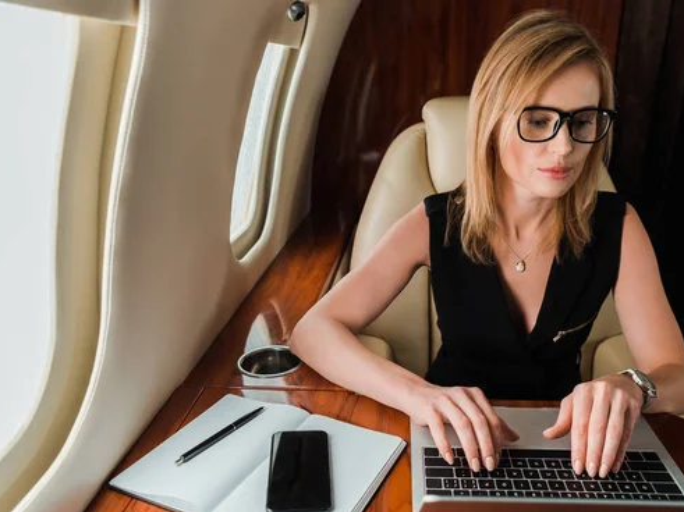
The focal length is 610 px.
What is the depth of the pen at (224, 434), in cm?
90.5
